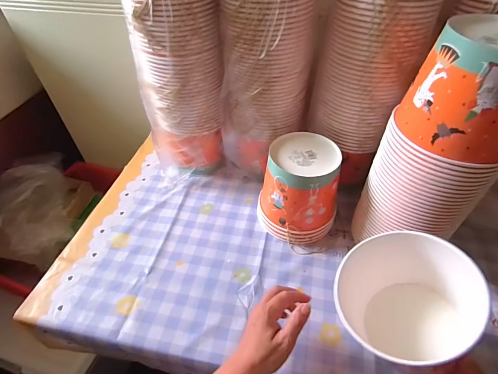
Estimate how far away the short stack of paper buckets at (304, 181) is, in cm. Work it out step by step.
Endpoints: (299, 132), (299, 244)
Physical size: about 22.2 cm
Apparent size = 244 - 132 = 112 px
Focal length: about 300 px
Depth = focal length * physical size / apparent size = 300 * 22.2 / 112 = 59.5 cm
